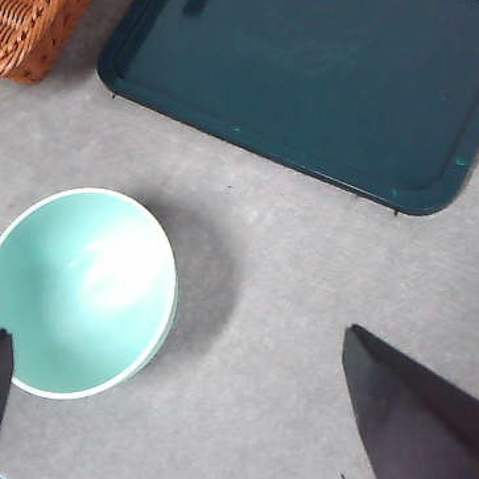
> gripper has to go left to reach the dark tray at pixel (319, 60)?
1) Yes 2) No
2
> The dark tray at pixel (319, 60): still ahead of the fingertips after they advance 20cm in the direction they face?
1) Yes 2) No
1
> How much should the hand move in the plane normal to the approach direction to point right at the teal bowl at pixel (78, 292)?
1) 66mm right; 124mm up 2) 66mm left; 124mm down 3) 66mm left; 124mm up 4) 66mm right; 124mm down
2
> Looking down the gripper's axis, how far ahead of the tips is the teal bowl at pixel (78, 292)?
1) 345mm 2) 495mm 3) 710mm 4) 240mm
4
